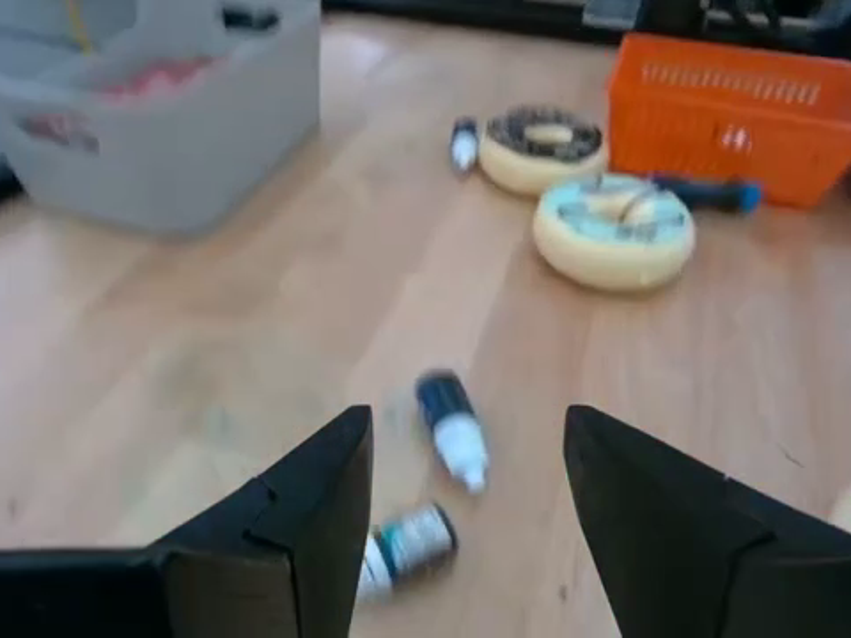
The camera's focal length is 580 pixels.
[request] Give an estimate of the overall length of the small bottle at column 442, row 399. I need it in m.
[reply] approx. 0.051m
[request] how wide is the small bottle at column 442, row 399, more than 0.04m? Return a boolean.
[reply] false
